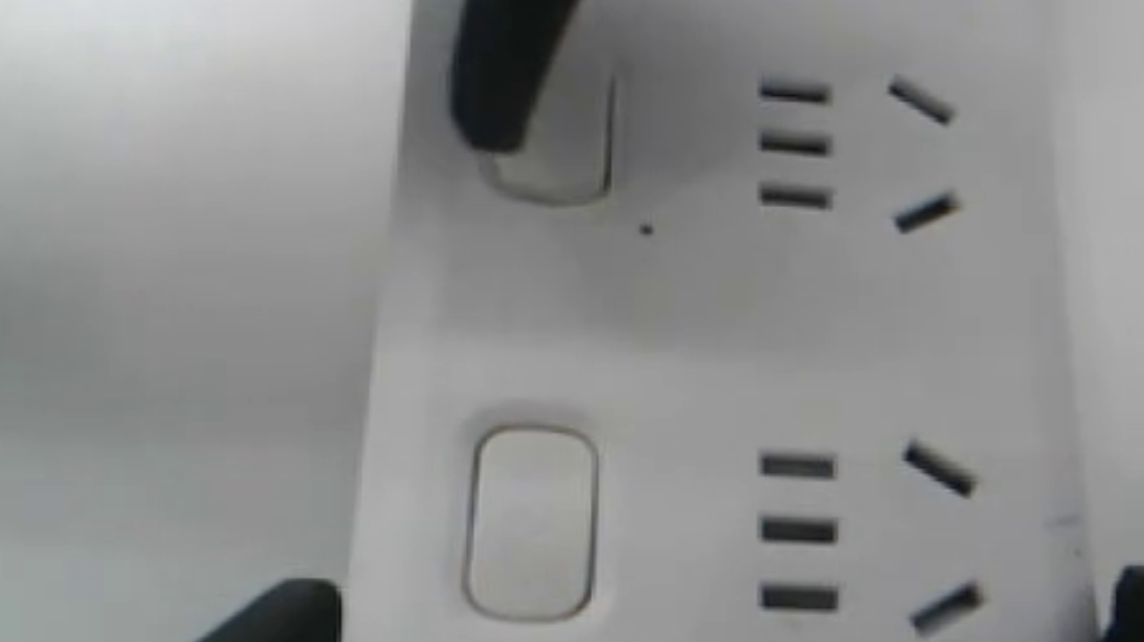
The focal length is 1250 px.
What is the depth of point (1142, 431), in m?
0.16
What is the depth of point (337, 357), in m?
0.15
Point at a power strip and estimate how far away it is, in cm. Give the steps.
Location: (724, 610)
Opposite edges: (375, 366), (1068, 366)
Size in the image = 1068 - 375 = 693 px
True size ≈ 7.0 cm
Depth = focal length * true size / size in the image = 1250 * 7.0 / 693 = 12.6 cm
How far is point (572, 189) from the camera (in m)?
0.13
